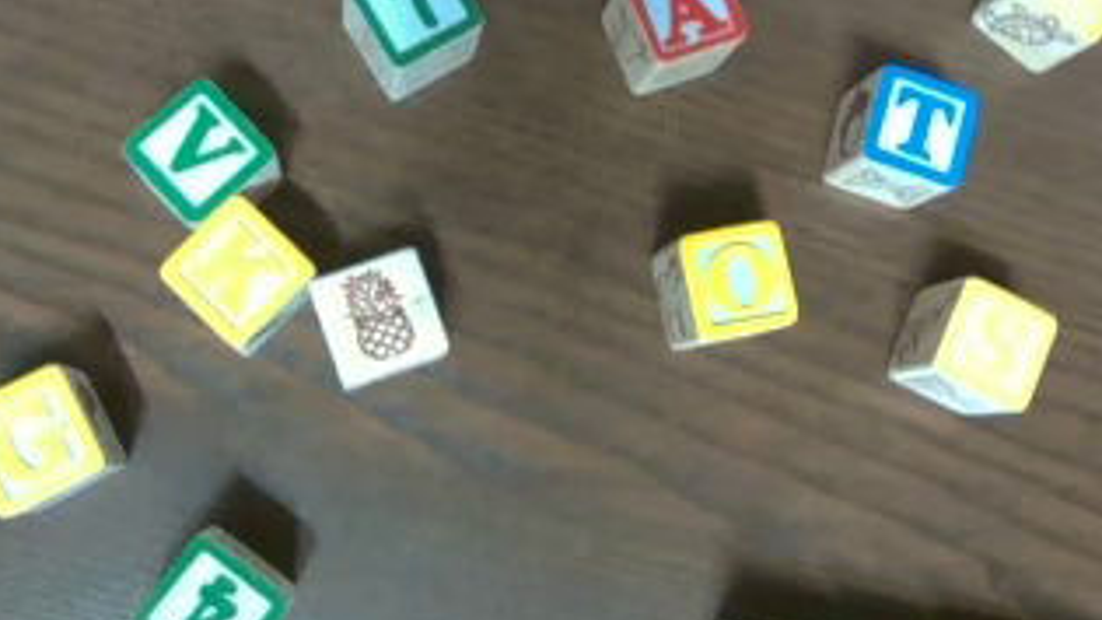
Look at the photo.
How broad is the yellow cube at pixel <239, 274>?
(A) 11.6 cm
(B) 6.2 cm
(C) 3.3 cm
C
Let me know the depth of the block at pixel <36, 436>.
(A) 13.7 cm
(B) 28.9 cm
B
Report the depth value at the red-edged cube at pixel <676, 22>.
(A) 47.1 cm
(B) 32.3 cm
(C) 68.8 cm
B
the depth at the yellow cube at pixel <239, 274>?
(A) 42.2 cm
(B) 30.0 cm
B
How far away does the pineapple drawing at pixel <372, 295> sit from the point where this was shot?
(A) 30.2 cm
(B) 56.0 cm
A
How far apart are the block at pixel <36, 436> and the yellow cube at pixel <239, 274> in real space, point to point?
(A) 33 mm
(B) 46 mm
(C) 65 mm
C
